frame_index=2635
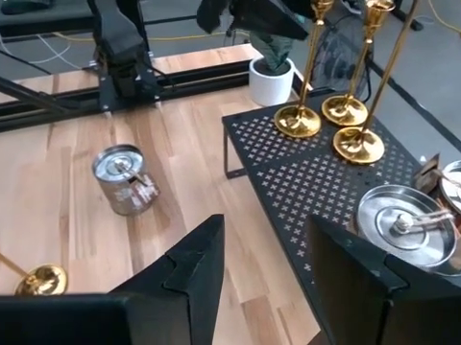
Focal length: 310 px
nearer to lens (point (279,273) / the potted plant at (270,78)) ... point (279,273)
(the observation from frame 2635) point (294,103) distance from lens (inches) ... 19
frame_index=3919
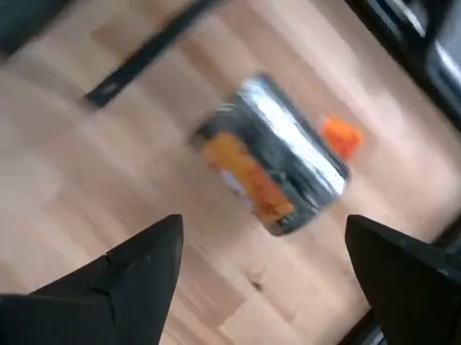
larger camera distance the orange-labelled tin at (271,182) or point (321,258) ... point (321,258)
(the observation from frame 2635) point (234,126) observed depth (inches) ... 18
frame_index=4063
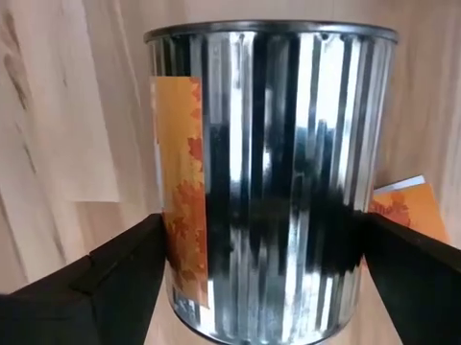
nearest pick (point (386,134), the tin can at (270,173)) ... tin can at (270,173)
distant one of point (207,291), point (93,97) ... point (93,97)
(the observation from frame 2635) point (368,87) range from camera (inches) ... 77
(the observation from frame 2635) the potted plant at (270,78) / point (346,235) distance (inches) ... 24
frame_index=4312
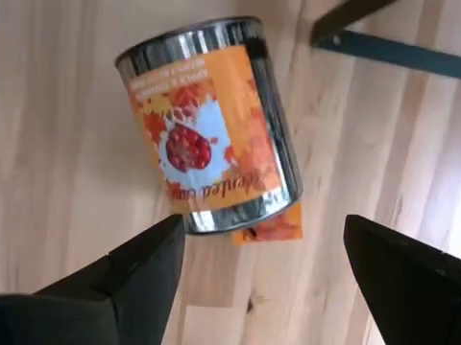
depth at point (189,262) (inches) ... 9
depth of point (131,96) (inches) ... 6
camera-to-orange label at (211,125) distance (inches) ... 5
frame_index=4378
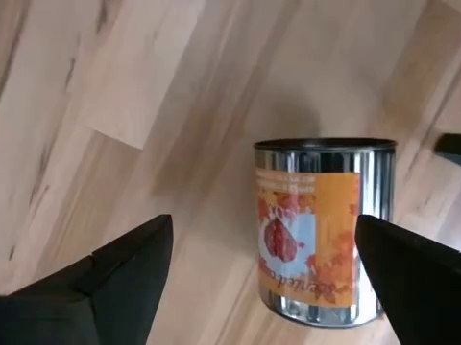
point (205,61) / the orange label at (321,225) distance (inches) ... 5
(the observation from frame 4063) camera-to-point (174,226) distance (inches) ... 4
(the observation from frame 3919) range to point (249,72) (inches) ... 10
